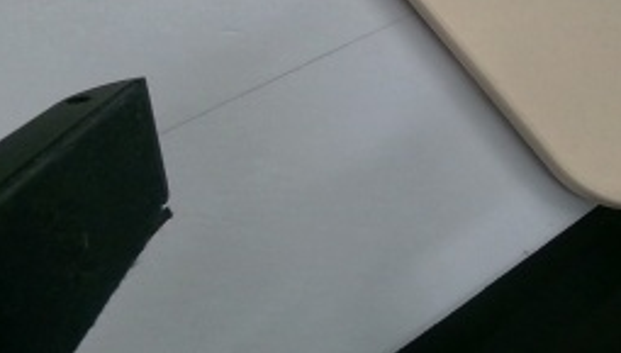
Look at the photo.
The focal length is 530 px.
How far into the scene is the spot at x=183, y=118, counting from the camera?
Approximately 197 mm
How far is the spot at x=135, y=225 from where the picture was taken?
Approximately 85 mm
How far is the spot at x=449, y=71 located from the spot at x=23, y=103?
Approximately 156 mm
Find the distance between the spot at x=451, y=108 and the spot at x=135, y=225.
Approximately 146 mm
What is the distance between the camera and the spot at x=342, y=35?
Approximately 213 mm
How much distance lies between the spot at x=183, y=118 and the spot at x=342, y=35, point to point?
Approximately 70 mm
